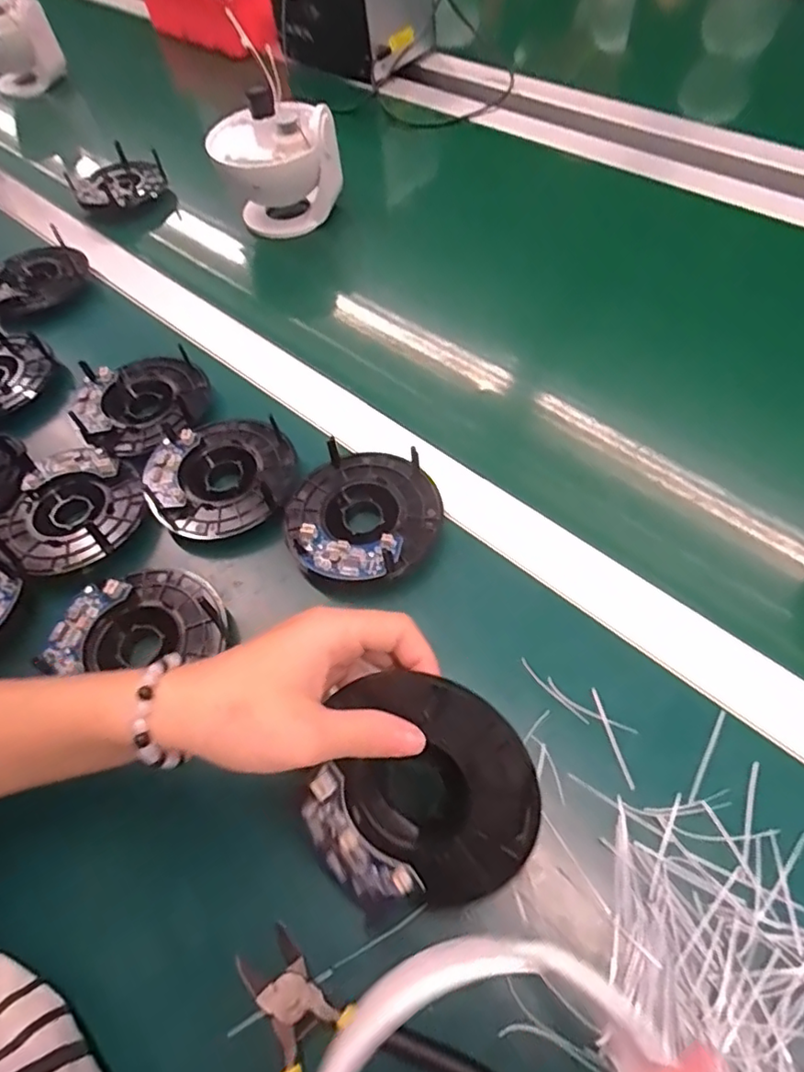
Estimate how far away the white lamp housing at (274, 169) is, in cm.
58.6
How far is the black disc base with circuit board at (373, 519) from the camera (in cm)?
38.4
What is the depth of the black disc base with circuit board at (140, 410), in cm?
45.2
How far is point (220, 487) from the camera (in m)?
0.40
